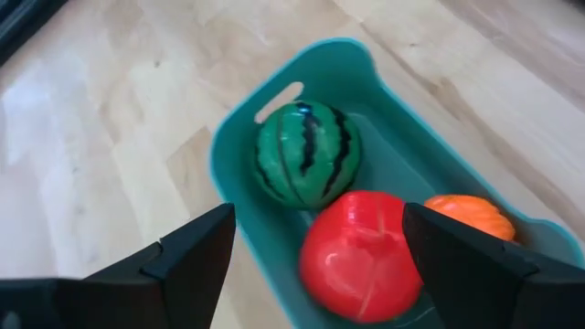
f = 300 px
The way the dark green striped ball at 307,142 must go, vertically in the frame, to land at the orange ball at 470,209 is down.
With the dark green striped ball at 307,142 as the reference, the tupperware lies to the right in the picture.
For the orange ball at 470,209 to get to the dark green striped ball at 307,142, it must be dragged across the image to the left.
